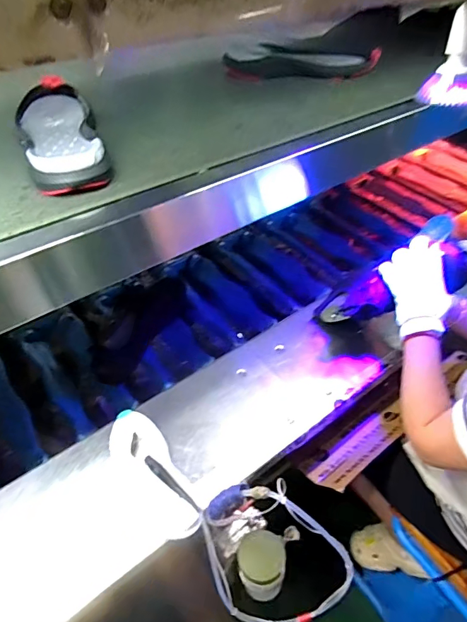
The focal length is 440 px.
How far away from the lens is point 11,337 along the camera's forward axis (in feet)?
3.367

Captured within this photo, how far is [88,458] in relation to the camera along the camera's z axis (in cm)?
77.1

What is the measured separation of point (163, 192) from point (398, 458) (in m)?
0.678

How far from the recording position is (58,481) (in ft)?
2.445

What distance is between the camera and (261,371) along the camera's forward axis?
36.41 inches

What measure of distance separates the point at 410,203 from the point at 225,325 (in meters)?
0.810

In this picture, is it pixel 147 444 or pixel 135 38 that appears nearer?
pixel 135 38

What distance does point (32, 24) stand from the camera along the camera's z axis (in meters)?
0.293

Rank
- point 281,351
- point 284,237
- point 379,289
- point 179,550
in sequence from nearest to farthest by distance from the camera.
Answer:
point 379,289 < point 281,351 < point 179,550 < point 284,237

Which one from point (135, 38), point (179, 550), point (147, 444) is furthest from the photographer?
point (179, 550)

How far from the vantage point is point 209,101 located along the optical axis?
2.785 feet

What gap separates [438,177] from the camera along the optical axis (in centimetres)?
147.4

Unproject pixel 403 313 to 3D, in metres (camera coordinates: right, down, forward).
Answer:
(0.315, 0.005, 0.816)

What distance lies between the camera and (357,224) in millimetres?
1487

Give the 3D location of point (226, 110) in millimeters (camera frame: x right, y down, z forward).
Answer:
(-14, -379, 830)

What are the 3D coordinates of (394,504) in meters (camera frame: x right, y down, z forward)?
(0.325, 0.393, 0.890)

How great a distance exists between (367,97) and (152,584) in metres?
1.270

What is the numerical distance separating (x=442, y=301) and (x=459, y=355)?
390 millimetres

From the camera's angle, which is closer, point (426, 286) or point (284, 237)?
point (426, 286)

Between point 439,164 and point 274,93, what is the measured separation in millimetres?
870

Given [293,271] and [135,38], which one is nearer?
[135,38]

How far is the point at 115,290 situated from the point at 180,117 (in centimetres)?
48.8

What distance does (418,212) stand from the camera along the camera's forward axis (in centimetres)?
146.1
